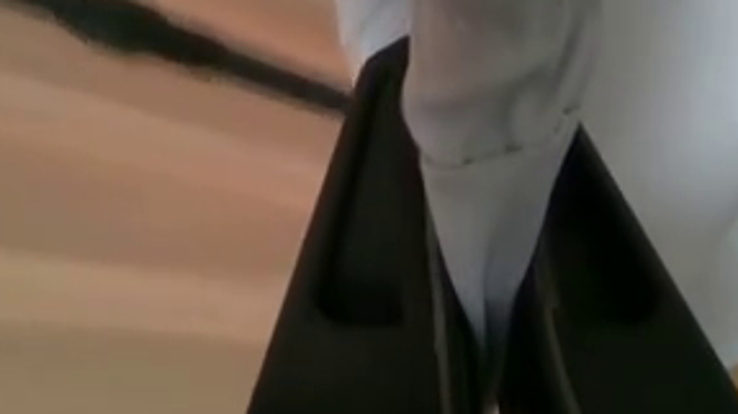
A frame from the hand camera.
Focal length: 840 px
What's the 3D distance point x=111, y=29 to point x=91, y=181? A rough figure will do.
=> 16 in.
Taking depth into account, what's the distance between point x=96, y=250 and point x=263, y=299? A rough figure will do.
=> 9 in.
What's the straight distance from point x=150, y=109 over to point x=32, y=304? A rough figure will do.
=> 9 in.
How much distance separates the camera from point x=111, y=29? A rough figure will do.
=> 17 in.
